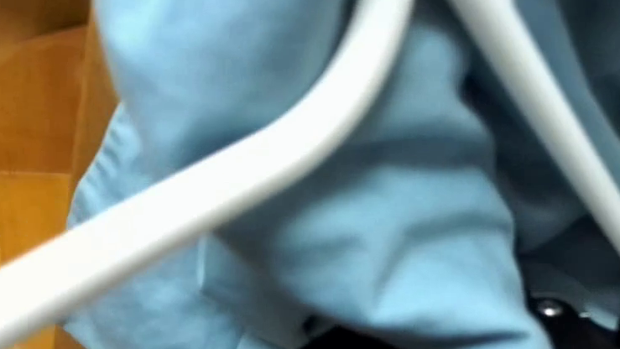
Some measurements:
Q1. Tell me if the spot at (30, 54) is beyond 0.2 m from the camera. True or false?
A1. True

